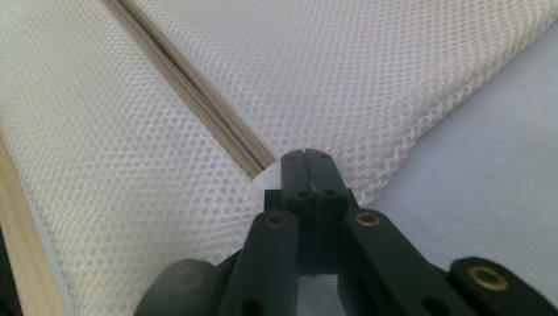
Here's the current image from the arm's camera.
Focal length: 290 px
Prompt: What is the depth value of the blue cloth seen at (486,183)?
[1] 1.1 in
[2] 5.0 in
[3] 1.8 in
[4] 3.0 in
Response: [2] 5.0 in

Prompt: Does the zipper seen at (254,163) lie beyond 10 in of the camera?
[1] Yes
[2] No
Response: [2] No

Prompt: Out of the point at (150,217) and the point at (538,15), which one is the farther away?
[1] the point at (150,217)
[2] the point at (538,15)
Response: [2] the point at (538,15)

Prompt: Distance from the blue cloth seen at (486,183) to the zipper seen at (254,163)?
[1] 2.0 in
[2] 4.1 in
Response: [2] 4.1 in

